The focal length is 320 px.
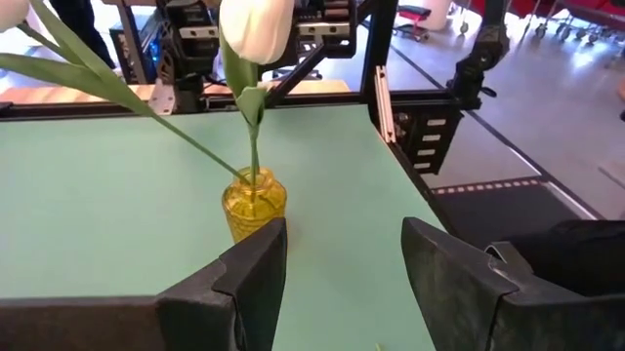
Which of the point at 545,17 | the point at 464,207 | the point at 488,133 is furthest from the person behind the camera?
the point at 545,17

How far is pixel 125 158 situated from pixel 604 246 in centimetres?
96.9

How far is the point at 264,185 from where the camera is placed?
1.111 ft

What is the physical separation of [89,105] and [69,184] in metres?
0.221

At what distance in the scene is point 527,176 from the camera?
75.67 inches

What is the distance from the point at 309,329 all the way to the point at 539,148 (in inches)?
97.65

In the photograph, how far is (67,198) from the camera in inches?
16.87

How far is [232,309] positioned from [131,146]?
1.818 ft

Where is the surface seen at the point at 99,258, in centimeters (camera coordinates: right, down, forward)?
(-25.0, 9.3, 36.2)

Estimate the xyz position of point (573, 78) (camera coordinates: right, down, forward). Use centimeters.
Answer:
(274.2, -106.7, 332.2)

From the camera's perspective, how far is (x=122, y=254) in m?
0.369

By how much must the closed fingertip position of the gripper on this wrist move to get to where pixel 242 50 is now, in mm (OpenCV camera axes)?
(-45, -80, 40)

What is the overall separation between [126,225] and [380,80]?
0.497 metres

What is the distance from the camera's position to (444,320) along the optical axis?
0.255 ft

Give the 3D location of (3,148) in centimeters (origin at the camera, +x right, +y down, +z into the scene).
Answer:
(-49.2, -4.7, 49.4)

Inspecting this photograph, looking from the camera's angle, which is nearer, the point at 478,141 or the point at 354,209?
the point at 354,209

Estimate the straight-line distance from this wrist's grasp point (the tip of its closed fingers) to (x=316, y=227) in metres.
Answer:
0.318

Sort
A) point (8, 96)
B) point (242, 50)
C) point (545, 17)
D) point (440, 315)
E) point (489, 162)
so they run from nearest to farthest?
point (440, 315)
point (242, 50)
point (8, 96)
point (489, 162)
point (545, 17)

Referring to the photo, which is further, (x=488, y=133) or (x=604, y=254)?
(x=488, y=133)

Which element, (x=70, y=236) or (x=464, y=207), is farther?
(x=464, y=207)

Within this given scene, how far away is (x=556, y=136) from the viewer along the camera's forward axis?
2.361 meters

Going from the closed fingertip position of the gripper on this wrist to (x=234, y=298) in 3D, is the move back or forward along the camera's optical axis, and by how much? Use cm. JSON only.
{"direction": "back", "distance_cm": 5.2}

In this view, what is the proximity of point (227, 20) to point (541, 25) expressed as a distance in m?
5.531

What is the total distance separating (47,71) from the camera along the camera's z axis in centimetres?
20.0

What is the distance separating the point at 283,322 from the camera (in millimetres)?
322

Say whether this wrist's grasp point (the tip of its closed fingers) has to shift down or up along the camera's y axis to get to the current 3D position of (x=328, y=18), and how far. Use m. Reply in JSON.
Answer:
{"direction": "up", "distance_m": 0.171}

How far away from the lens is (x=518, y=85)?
307.9 centimetres
